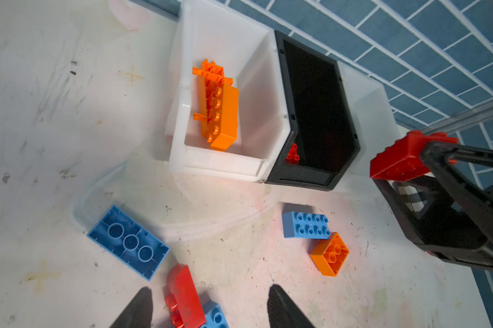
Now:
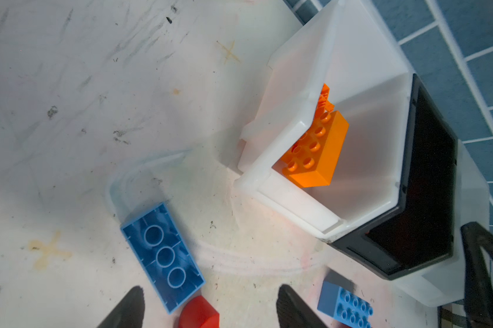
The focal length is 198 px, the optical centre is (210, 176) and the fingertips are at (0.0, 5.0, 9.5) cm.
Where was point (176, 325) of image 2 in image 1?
[166, 293]
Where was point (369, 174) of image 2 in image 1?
[268, 117]
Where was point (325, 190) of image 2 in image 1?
[249, 144]
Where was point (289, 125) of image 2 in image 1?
[178, 110]
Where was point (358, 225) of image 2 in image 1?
[275, 158]
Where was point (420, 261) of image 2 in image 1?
[343, 164]
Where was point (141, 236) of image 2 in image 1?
[107, 235]
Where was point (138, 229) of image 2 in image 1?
[104, 232]
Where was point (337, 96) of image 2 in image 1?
[234, 70]
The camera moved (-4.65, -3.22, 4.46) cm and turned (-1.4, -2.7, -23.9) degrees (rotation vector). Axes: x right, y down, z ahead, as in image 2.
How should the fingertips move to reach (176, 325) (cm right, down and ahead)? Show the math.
In image 1: (166, 293)
Lens distortion: small
Corrected for the turn = (166, 293) rotated by (1.4, 2.7, 23.9) degrees = (135, 260)
Parallax in y = 260 - 325 = -65 px
Pixels from centre = 260 - 176 = 84 px
Depth = (focal length * move down - pixels from centre * move ahead) / parallax = (198 * (-3.22) - 84 * 4.46) / (-65) = (-637.56 - 374.64) / (-65) = -1012.2 / (-65) = 15.6 cm
Right of the camera: about -2.6 cm
Down from the camera: about 11.0 cm
Offset = (right, down, depth) - fingertips = (-2.6, 11.0, 15.6) - (0.0, 5.0, 9.5) = (-2.6, 6.0, 6.1) cm
Between the fingers? no
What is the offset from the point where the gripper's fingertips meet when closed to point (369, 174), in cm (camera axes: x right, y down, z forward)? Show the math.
In image 1: (268, 117)
Lens distortion: small
Corrected for the turn = (268, 117) rotated by (1.4, 2.7, 23.9) degrees = (299, 142)
Parallax in x = 299 - 369 = -70 px
Pixels from centre = 299 - 210 = 89 px
Depth = (focal length * move right - pixels from centre * move ahead) / parallax = (198 * (-4.65) - 89 * 4.46) / (-70) = (-920.7 - 396.94) / (-70) = -1317.64 / (-70) = 18.8 cm
Right of the camera = (x - centre x) * depth / focal length = (369 - 210) * 18.8 / 198 = 15.1 cm
Down from the camera = (y - centre y) * depth / focal length = (174 - 176) * 18.8 / 198 = -0.2 cm
Offset = (right, down, depth) - fingertips = (15.1, -0.2, 18.8) - (0.0, 5.0, 9.5) = (15.1, -5.2, 9.3) cm
Between the fingers? no
